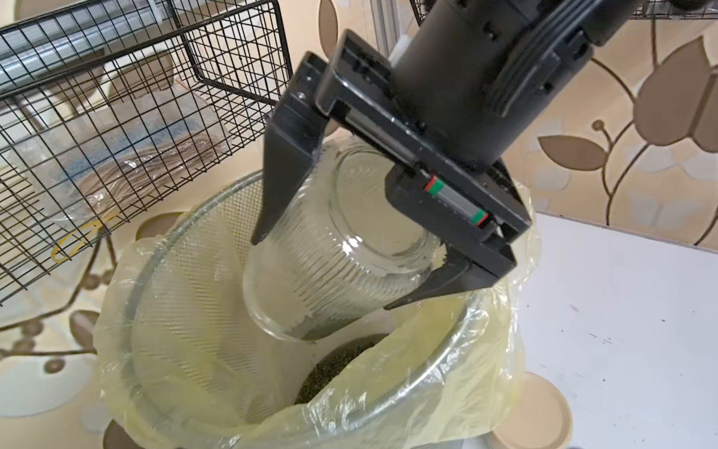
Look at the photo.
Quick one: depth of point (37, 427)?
Approximately 0.385 m.

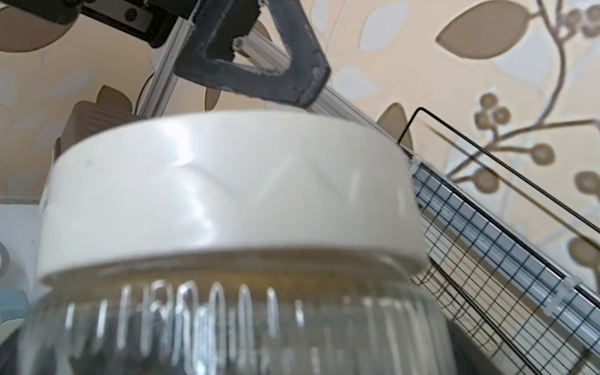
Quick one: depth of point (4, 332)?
Approximately 0.526 m.

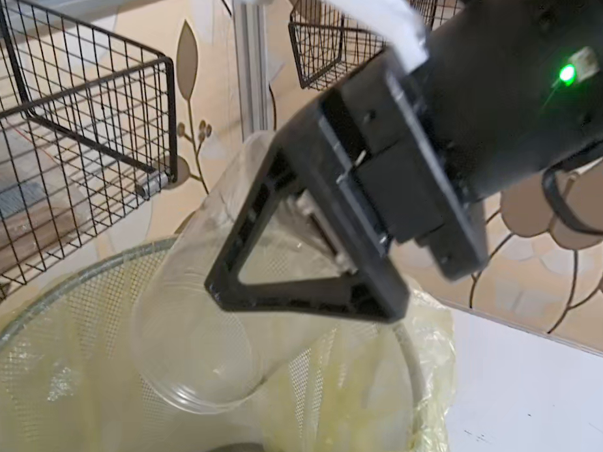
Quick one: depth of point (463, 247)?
Approximately 0.147 m.

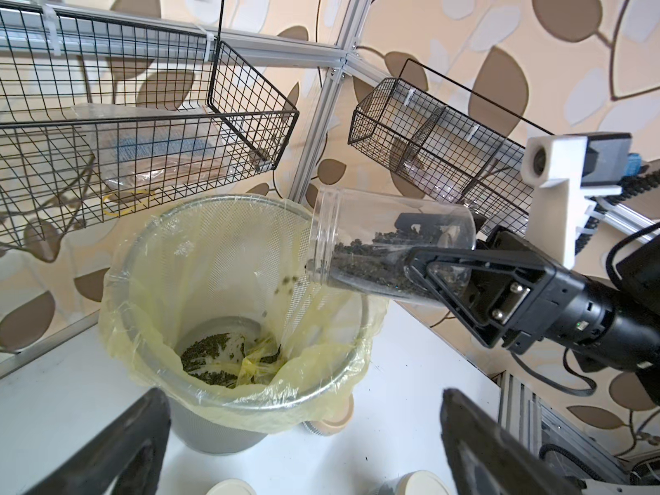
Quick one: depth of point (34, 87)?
Approximately 0.248 m.

